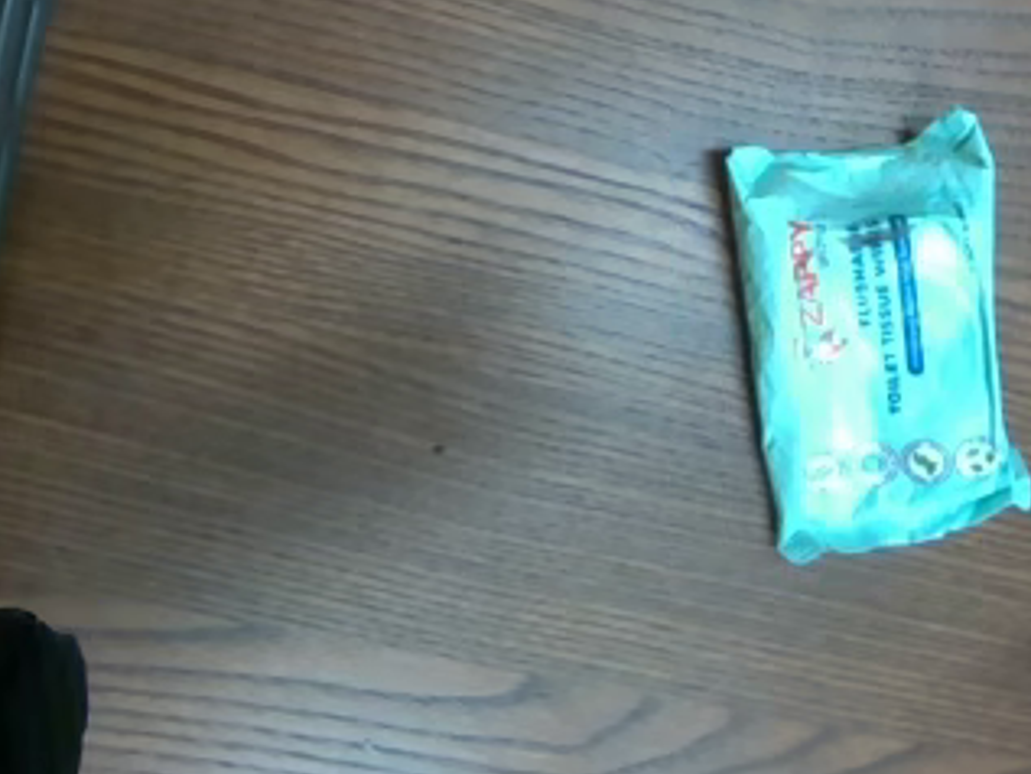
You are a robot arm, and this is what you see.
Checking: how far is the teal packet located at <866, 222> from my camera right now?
The depth is 310 mm.
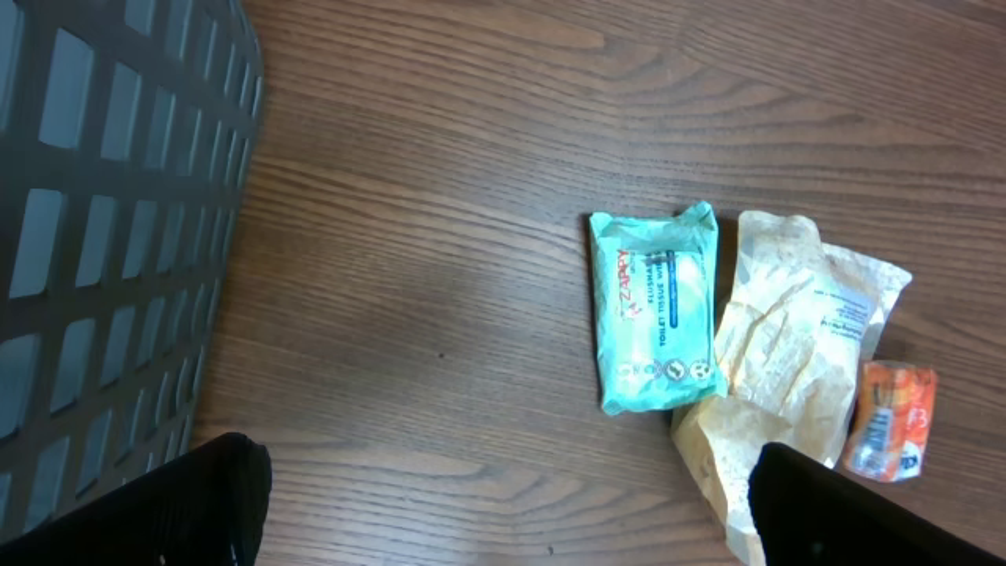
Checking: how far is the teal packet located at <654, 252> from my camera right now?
The depth is 306 mm.
